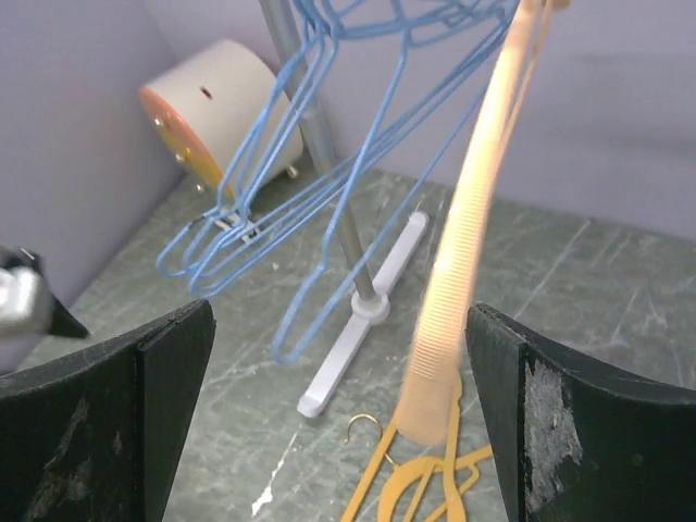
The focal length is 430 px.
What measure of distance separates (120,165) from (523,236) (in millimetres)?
750

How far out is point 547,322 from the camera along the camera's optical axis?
61.0 centimetres

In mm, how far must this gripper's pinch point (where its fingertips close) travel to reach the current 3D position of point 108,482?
84

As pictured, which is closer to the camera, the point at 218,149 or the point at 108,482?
the point at 108,482

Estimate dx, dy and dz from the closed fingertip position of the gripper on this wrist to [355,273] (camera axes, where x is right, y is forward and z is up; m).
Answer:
(0.002, 0.406, -0.003)

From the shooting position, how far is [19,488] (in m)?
0.066

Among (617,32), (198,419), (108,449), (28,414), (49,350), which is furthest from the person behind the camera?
(49,350)

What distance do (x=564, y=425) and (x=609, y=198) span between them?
68.6 cm

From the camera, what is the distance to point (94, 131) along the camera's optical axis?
0.755 metres

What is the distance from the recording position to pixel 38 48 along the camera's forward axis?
25.46 inches

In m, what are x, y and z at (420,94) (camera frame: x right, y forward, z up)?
(0.100, 0.662, 0.254)

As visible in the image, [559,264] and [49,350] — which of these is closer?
[559,264]

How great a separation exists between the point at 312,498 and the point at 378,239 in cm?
40.1

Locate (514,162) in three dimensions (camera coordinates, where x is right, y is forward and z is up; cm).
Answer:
(25.6, 68.6, 15.4)

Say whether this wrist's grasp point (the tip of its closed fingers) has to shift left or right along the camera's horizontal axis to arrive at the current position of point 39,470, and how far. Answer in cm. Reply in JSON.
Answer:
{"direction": "left", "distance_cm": 4.8}

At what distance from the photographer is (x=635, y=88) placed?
1.689 ft

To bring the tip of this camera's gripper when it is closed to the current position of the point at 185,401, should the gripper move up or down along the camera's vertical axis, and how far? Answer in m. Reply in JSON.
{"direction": "down", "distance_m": 0.026}

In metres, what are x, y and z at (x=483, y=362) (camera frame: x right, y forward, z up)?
(0.039, 0.129, -0.032)

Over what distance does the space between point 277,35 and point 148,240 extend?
2.122 ft

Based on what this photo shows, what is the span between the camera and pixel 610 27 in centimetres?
47.6

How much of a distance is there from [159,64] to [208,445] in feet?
2.310

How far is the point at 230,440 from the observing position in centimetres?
59.3

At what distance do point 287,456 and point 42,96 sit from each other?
26.25 inches

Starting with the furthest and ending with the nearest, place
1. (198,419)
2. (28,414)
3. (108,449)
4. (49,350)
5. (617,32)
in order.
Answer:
(49,350)
(198,419)
(617,32)
(108,449)
(28,414)

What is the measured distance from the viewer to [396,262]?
686mm

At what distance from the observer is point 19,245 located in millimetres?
699
